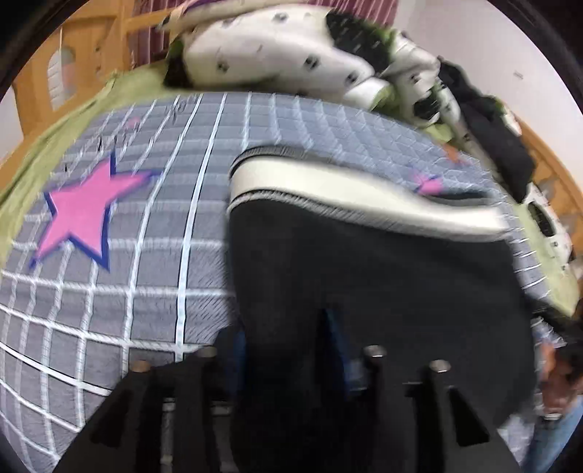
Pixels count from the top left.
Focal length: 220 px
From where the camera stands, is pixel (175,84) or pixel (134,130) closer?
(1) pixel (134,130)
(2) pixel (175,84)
1
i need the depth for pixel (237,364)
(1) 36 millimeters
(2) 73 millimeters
2
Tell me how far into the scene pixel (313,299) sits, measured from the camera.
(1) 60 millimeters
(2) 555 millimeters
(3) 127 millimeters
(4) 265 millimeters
3
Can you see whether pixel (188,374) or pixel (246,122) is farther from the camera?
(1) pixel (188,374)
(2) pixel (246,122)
2
